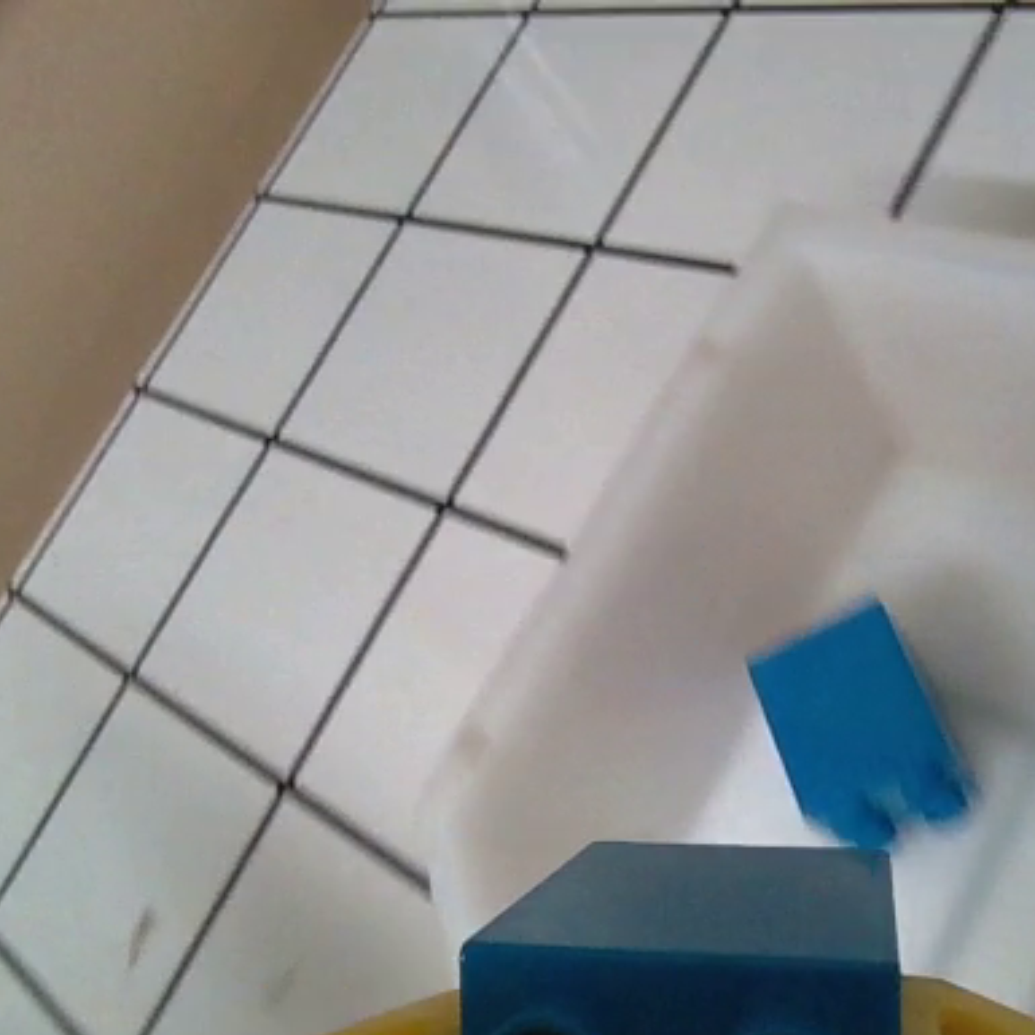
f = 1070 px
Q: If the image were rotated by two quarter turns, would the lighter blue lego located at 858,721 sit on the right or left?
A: left
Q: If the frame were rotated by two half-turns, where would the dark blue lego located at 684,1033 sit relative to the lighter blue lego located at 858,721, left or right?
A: left
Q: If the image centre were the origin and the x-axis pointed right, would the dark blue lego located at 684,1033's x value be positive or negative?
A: positive
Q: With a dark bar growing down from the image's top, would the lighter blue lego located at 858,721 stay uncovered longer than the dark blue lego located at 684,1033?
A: no
